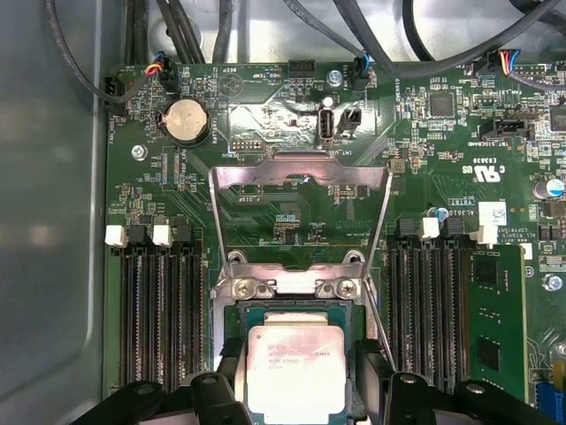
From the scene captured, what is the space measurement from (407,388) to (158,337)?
0.11 meters

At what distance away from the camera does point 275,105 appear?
0.17m

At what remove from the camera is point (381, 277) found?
16.2 centimetres

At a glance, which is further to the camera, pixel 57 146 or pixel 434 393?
pixel 57 146

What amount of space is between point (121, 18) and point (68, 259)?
0.13 metres

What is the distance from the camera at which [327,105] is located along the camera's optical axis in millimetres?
158

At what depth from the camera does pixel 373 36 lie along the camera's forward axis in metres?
0.14

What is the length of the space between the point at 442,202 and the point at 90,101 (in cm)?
17.0

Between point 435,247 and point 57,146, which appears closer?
point 57,146

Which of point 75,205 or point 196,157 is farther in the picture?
point 196,157

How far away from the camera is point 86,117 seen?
0.513 ft

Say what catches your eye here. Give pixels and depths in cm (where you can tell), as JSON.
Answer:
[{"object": "cpu cover", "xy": [301, 175], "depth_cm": 16.7}, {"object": "thin wire locking lever", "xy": [380, 328]}, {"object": "green card", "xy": [495, 320], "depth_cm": 14.0}]

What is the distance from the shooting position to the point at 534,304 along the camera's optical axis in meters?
0.16

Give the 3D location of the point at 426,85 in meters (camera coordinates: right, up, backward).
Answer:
(0.071, 0.064, -0.169)

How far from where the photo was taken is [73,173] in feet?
0.48

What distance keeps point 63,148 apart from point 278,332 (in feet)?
0.39

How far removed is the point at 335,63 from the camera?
17.0 centimetres

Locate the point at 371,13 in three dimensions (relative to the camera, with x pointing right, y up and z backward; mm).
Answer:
(49, 108, -186)
